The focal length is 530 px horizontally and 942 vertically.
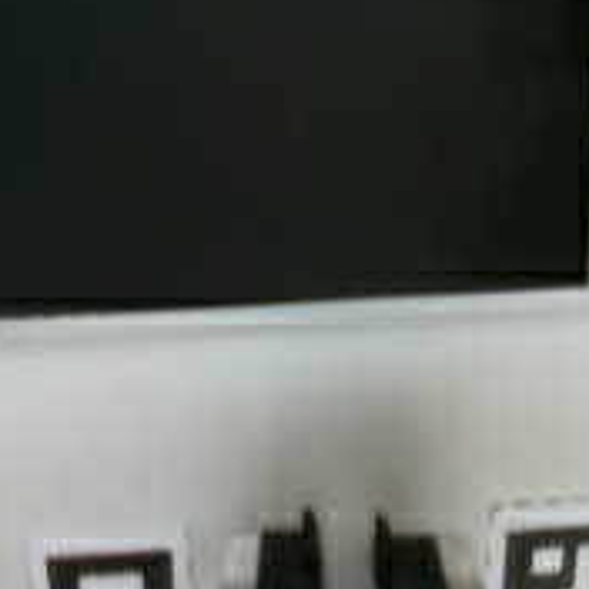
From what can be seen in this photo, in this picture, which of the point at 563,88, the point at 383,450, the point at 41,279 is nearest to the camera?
the point at 383,450

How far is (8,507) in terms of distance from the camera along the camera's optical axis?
0.396ft

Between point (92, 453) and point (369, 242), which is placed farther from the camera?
point (369, 242)

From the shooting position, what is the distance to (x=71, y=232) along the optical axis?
16.0 centimetres

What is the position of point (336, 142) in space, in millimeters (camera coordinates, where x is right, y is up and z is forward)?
(12, 24, 148)

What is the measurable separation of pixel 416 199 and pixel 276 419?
6.0cm

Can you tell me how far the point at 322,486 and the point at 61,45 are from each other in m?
0.100

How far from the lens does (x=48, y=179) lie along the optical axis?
15.8 cm

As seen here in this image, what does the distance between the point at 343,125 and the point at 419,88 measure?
0.022 m

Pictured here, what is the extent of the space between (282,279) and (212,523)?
52 mm

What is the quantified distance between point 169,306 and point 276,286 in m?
0.033

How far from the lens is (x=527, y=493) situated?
0.117 m

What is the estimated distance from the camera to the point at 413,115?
0.477ft

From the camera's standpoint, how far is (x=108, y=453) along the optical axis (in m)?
0.118

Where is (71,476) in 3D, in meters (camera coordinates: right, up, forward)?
(-0.049, -0.023, 0.119)

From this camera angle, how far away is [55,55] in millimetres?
150

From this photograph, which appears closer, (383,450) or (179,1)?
(383,450)

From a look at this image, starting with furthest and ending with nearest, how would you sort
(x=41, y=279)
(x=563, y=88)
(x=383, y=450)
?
(x=41, y=279) → (x=563, y=88) → (x=383, y=450)

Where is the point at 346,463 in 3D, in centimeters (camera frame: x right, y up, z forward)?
(1.2, -2.1, 11.7)

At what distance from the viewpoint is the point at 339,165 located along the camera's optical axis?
150 millimetres

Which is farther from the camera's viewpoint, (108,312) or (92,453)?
(108,312)

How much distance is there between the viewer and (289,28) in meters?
0.143

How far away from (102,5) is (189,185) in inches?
1.38
